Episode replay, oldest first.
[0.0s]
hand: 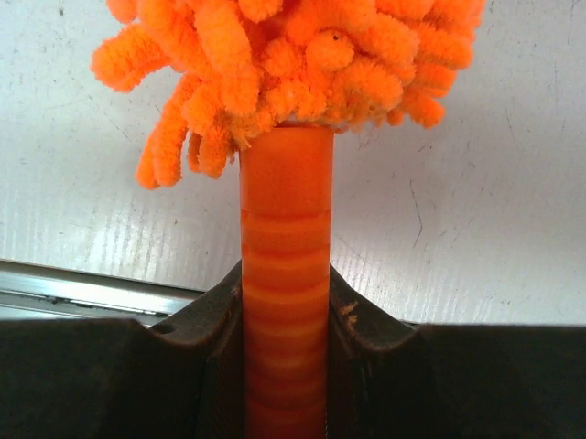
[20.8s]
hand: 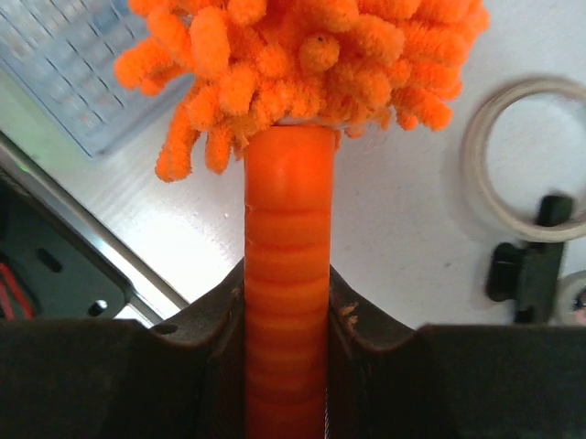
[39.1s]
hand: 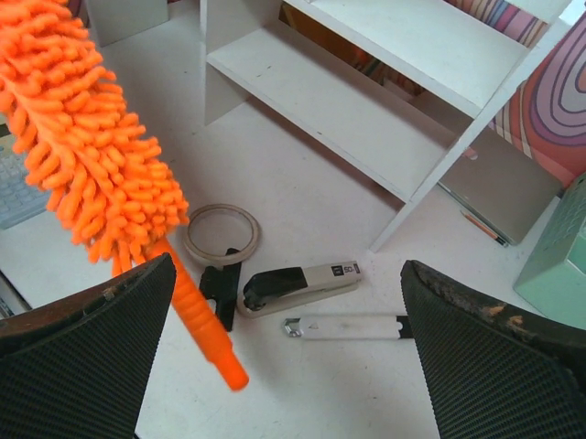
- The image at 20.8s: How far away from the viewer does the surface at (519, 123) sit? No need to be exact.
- 8 in
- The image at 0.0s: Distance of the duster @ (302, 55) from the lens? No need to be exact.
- 3 in
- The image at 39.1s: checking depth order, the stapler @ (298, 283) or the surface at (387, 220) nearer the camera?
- the stapler @ (298, 283)
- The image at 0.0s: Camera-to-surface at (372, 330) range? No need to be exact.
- 3 in
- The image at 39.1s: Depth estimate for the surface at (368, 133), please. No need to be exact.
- 17 in
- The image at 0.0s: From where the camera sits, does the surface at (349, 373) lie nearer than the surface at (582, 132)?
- yes
